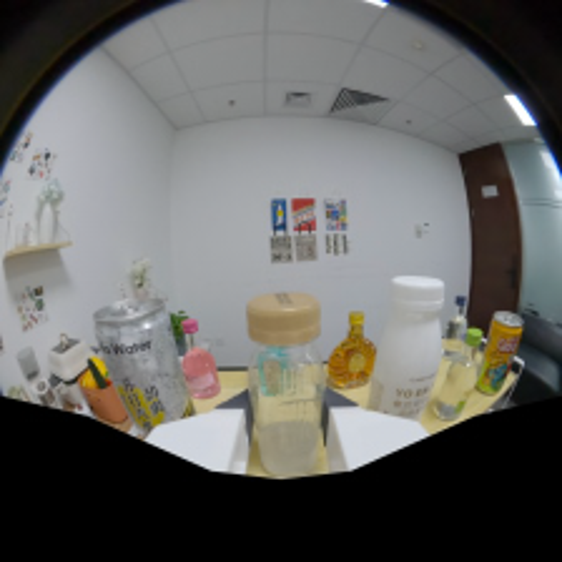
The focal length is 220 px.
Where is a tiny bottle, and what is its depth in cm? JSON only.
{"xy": [199, 367], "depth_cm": 22.4}
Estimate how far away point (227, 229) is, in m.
1.866
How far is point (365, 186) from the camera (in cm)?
187.3
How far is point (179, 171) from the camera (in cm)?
174.3
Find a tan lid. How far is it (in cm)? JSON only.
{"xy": [277, 319], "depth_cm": 8.7}
